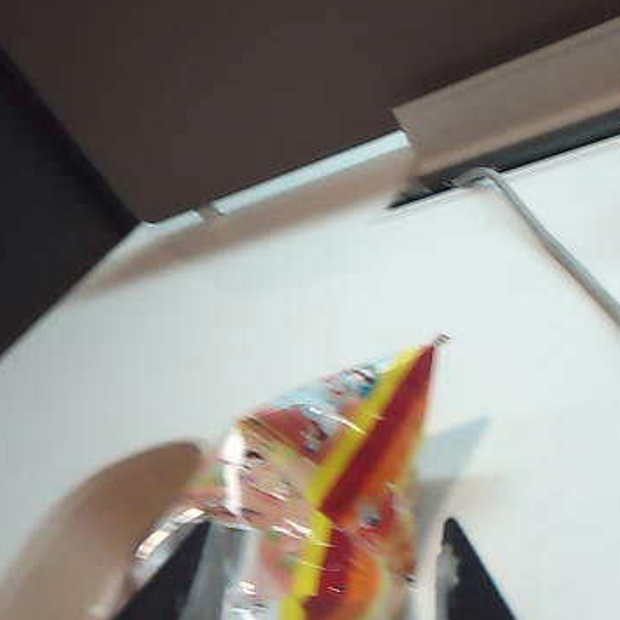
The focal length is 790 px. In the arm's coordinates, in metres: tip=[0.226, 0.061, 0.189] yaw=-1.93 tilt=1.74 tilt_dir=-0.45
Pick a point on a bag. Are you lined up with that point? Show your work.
Bag: at (342, 458)
Going straight down, the gripper lands: below the image
Error right in the image: about -0.078 m
Error up in the image: about 0.189 m
Image right, in the arm's axes = (cos(yaw), sin(yaw)) = (cos(-1.93), sin(-1.93)) = (-0.352, -0.936)
Image up, in the arm's axes = (-sin(yaw), cos(yaw)) = (0.936, -0.352)
Move = error right * image right + error up * image up = -0.078 * (-0.352, -0.936) + 0.189 * (0.936, -0.352) = (0.204, 0.006) m
Goal = tip + move = (0.226, 0.061) + (0.204, 0.006) = (0.430, 0.067) m
Distance to move = sqrt(0.204^2 + 0.006^2) = 0.204 m
Lined up (within 0.02 m)? 0.204 >= 0.02, so no
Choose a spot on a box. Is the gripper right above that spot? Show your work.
Box: at (84, 545)
Going straight down, the gripper lands: below the image
Error right in the image: about -0.252 m
Error up in the image: about 0.250 m
Image right, in the arm's axes = (cos(yaw), sin(yaw)) = (cos(-1.93), sin(-1.93)) = (-0.352, -0.936)
Image up, in the arm's axes = (-sin(yaw), cos(yaw)) = (0.936, -0.352)
Move = error right * image right + error up * image up = -0.252 * (-0.352, -0.936) + 0.250 * (0.936, -0.352) = (0.323, 0.148) m
Goal = tip + move = (0.226, 0.061) + (0.323, 0.148) = (0.549, 0.209) m
Distance to move = sqrt(0.323^2 + 0.148^2) = 0.355 m
Lined up (within 0.02 m)? 0.355 >= 0.02, so no
